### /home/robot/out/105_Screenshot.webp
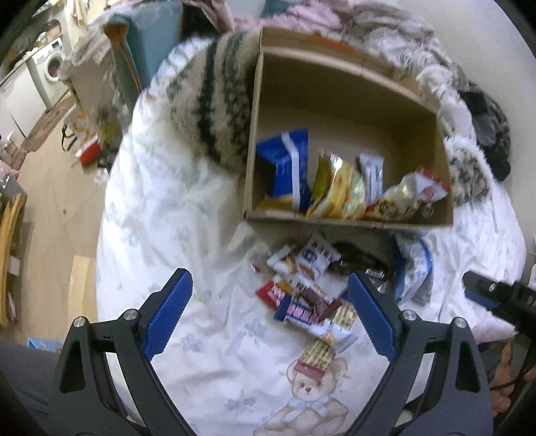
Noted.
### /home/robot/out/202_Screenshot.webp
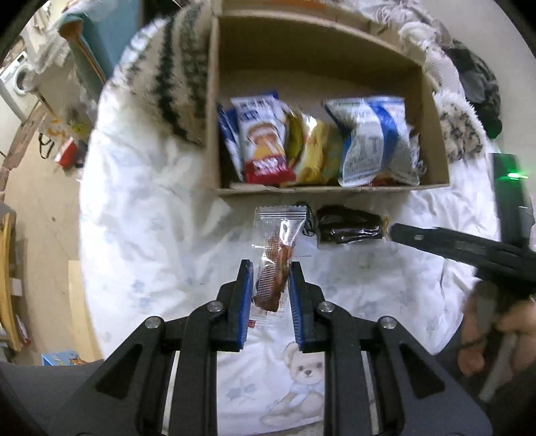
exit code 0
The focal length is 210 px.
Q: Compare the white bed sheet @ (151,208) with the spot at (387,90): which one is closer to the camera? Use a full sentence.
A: In this photo, of the white bed sheet @ (151,208) and the spot at (387,90), the one closer to the camera is the white bed sheet @ (151,208).
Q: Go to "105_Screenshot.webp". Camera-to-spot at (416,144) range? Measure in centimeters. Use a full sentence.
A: The spot at (416,144) appears at a camera distance of 27.3 cm.
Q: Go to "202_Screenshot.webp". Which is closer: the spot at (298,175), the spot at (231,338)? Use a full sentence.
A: Out of the spot at (298,175) and the spot at (231,338), closest to the camera is the spot at (231,338).
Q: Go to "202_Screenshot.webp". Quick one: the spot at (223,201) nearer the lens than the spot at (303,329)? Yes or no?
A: No.
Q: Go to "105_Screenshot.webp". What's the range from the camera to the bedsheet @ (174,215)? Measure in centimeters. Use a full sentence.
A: The bedsheet @ (174,215) is at a depth of 23.7 cm.
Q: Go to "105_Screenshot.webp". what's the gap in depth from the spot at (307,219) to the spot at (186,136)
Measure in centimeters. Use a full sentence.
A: The distance from the camera to the spot at (186,136) exceeds that to the spot at (307,219) by 8.0 cm.
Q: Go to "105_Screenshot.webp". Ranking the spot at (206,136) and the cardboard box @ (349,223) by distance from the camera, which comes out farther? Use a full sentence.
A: Between the cardboard box @ (349,223) and the spot at (206,136), the one that lies farther from the camera is the spot at (206,136).
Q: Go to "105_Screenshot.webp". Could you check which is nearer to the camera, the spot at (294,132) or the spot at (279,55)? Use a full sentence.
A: In the comparison between the spot at (294,132) and the spot at (279,55), the closer to the camera is the spot at (279,55).
